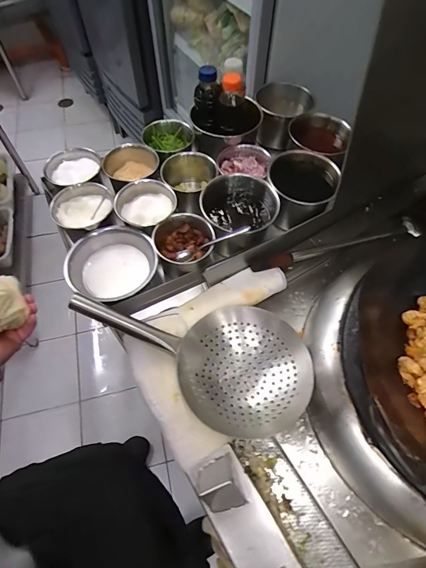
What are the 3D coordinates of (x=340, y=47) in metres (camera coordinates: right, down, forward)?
(0.351, -0.652, 0.917)

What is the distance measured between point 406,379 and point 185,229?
0.481 metres

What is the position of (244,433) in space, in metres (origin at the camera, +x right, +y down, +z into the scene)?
(0.050, 0.240, 0.534)

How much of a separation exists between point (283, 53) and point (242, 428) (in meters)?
0.883

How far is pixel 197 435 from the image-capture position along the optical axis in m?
0.543

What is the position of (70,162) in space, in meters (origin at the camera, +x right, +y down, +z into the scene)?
(-0.324, -0.276, 0.755)

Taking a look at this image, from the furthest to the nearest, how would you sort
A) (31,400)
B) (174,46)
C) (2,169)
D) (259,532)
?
(2,169)
(31,400)
(174,46)
(259,532)

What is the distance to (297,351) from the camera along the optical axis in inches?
24.33

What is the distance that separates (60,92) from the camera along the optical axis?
6.562ft

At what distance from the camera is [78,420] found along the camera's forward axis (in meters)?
1.309

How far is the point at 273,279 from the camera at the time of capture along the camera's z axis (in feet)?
2.242

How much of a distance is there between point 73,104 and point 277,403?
2099mm

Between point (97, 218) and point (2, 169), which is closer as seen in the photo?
point (97, 218)

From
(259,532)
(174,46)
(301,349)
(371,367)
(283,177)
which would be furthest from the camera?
(174,46)

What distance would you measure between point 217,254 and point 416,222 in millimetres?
472

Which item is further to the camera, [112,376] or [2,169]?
[2,169]

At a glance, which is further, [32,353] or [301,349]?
[32,353]

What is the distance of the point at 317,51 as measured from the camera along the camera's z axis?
88.9cm

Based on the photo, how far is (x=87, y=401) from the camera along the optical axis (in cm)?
130.9

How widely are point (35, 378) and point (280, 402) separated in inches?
44.66

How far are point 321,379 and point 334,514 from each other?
21.1 cm

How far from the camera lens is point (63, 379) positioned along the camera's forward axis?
134.9cm

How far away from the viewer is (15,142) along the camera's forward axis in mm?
1839
